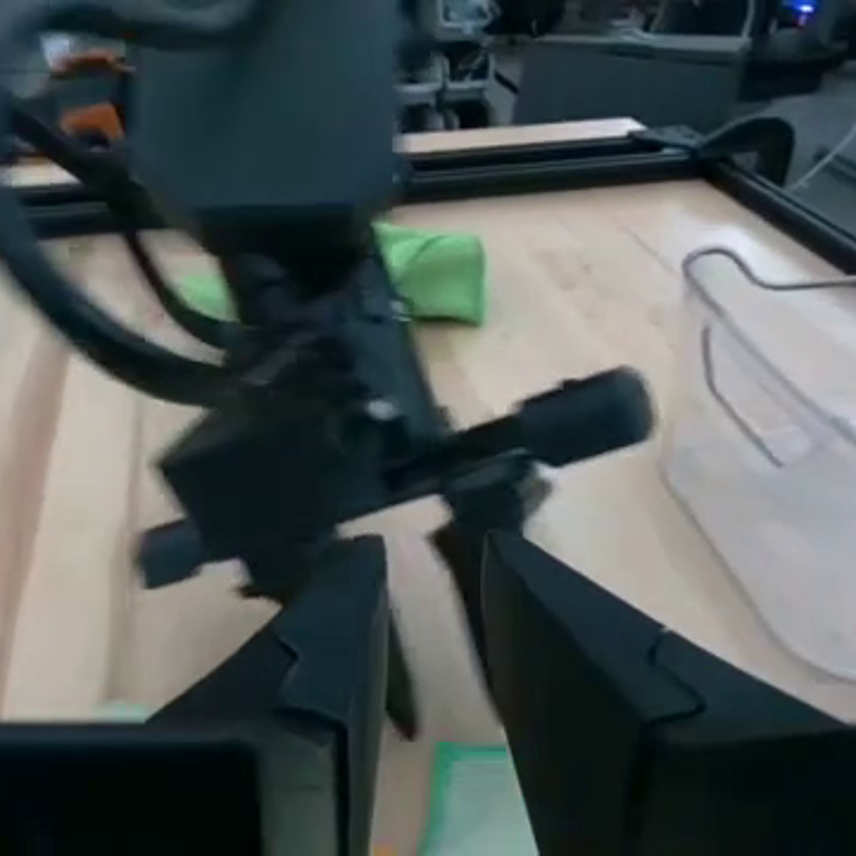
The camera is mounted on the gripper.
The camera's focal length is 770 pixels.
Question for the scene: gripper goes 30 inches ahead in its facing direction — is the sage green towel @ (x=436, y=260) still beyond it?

No

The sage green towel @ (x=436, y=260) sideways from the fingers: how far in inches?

Right 1.5 inches

